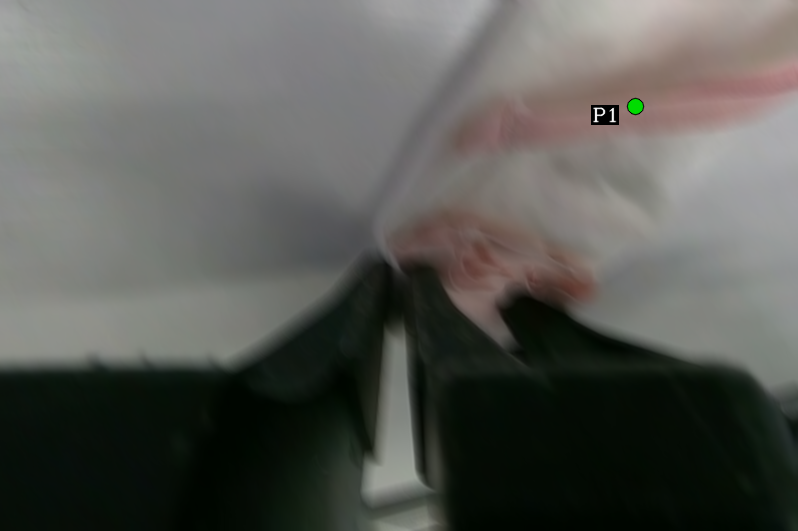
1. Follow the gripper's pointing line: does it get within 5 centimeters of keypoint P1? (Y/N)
N
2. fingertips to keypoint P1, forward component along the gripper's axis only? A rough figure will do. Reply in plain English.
The forward offset of keypoint P1 from the gripper's fingertips along the tool axis is 2 centimeters.
